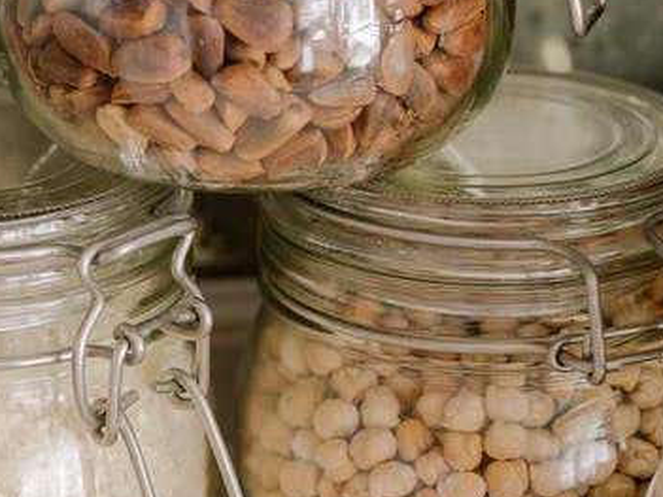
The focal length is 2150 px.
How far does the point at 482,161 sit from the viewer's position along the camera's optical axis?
73 cm

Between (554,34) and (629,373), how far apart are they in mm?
219

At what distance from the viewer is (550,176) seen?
70 centimetres

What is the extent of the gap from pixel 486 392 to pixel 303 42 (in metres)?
0.14

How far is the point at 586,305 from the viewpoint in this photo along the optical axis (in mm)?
673

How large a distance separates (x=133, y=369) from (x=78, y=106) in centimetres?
10

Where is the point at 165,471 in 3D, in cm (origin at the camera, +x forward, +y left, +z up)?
(68, 5, -7)

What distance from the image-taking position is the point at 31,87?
640 millimetres

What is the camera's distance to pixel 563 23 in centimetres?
86

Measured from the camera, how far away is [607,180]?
0.69 metres

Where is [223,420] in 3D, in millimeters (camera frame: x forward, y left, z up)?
(826, 41, -66)

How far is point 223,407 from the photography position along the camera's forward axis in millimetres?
839

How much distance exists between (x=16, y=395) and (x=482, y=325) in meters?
0.14

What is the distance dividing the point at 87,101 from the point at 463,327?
0.46 feet

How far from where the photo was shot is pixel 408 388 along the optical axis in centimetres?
68

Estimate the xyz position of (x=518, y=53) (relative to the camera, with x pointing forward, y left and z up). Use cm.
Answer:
(87, -7, 8)

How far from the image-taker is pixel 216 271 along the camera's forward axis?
89cm
